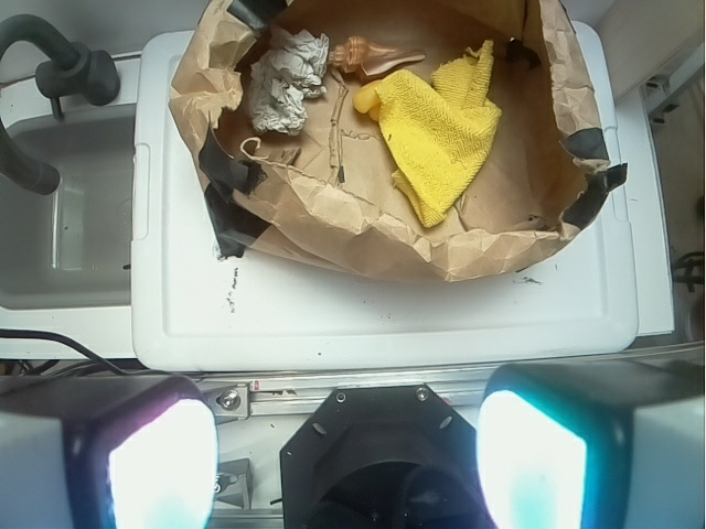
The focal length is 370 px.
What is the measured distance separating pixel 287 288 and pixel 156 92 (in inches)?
8.45

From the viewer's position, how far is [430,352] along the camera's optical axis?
29.2 centimetres

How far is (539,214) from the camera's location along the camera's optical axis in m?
0.28

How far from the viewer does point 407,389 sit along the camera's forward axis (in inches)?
11.06

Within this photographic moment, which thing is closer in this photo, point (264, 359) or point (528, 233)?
point (528, 233)

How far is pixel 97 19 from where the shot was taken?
29.4 cm

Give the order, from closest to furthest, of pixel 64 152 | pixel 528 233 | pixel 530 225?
pixel 528 233 < pixel 530 225 < pixel 64 152

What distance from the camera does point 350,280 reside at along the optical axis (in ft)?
0.98

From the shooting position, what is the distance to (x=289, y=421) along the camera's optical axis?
29.9 cm

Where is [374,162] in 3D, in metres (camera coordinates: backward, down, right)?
(-0.307, -0.090, 0.033)

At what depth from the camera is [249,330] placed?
0.972 ft

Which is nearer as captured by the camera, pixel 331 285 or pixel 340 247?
pixel 340 247

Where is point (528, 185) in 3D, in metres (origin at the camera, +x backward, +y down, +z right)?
(-0.301, -0.071, 0.163)

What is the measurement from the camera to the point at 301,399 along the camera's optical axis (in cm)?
29.0

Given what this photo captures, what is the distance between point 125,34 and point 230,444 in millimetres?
381

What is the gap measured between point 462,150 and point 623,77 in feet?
0.57

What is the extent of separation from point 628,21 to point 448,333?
31.3 centimetres

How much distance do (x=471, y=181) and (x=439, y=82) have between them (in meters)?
0.09

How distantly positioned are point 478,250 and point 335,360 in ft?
0.51

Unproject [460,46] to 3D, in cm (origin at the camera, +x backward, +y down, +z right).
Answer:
(-30.6, -19.4, 10.9)

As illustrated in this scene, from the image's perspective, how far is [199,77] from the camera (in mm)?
205

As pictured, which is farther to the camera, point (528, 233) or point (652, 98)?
point (652, 98)

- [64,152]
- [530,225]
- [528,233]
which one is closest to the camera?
[528,233]
